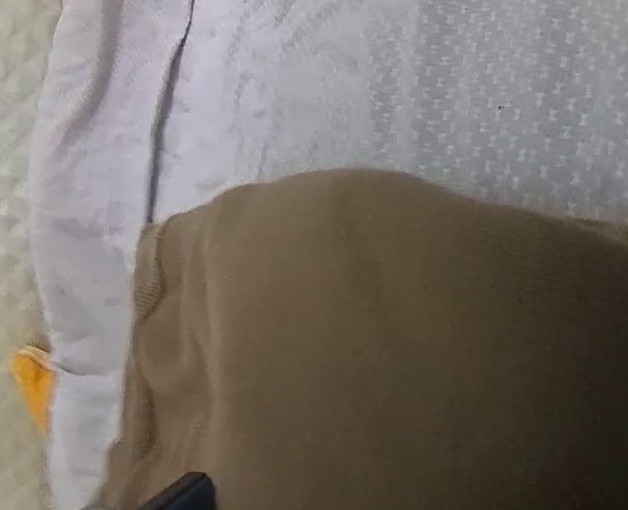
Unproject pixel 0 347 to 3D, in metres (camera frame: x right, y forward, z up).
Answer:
(-0.565, 1.011, -0.146)

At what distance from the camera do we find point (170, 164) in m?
0.671

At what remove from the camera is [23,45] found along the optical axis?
0.943 m

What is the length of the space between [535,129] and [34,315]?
102.3 cm

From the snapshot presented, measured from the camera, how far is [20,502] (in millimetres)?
1066

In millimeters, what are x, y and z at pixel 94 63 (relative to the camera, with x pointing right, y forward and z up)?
(-263, 691, 231)

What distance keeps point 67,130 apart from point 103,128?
0.141 ft

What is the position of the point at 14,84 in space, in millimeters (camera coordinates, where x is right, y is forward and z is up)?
(-510, 950, 299)

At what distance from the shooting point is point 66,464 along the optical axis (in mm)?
831

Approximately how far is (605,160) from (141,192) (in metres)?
0.600

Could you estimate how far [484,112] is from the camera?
0.202 meters

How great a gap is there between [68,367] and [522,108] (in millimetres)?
742

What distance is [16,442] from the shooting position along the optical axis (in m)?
1.048

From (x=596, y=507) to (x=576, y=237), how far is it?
0.048 m

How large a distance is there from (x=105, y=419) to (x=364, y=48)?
651 millimetres

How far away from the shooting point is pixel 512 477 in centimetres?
9.9

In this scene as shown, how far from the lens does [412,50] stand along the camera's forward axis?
247 millimetres

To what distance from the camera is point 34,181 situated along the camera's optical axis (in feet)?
2.261
